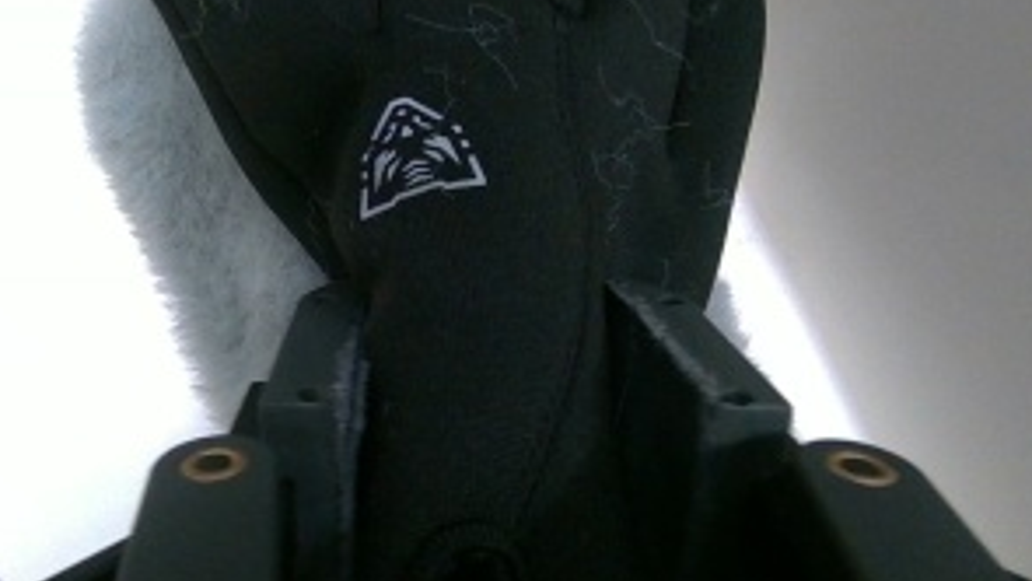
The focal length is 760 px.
[INFO] gripper opening for the small white triangular logo: 0.015 m
[INFO] direct distance the glove at pixel (470,85)–the small white triangular logo at pixel (418,155): 0.014 m
[INFO] the small white triangular logo observed depth: 0.104 m
